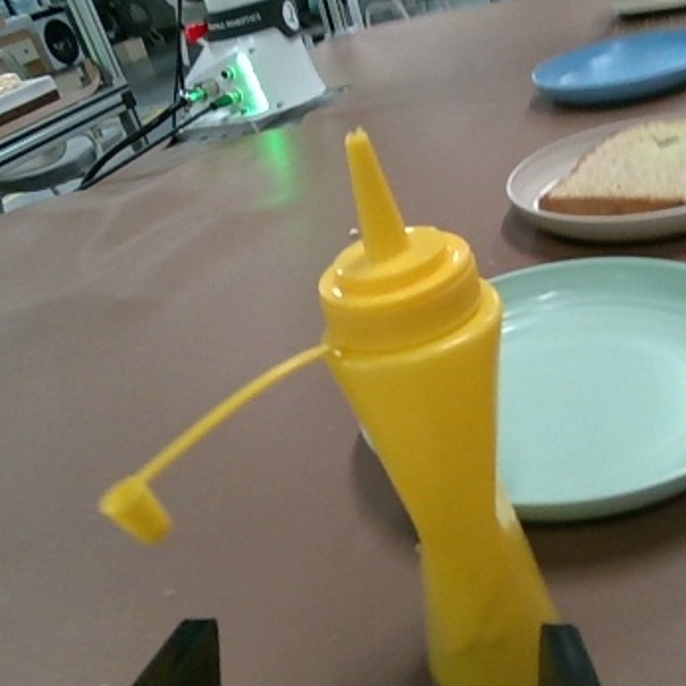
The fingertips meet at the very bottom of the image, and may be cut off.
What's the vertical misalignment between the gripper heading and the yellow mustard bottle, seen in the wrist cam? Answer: 7.4 cm up
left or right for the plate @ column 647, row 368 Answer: right
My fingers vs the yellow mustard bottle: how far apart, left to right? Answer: 0.6 cm right
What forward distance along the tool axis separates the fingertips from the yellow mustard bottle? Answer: about 0.8 cm
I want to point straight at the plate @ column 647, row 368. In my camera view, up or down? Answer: up
